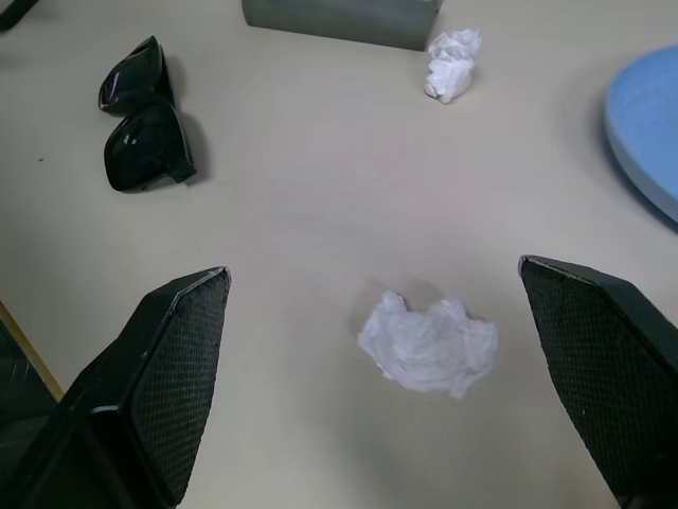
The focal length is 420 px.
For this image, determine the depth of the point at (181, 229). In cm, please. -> 22.1 centimetres.
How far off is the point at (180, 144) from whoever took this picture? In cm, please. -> 22.9 centimetres.
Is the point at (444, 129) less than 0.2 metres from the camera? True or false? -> False.
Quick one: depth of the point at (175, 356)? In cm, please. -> 6.8 centimetres.
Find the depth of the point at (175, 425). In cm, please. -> 6.6 centimetres.
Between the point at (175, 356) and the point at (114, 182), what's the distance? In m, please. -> 0.203 metres.
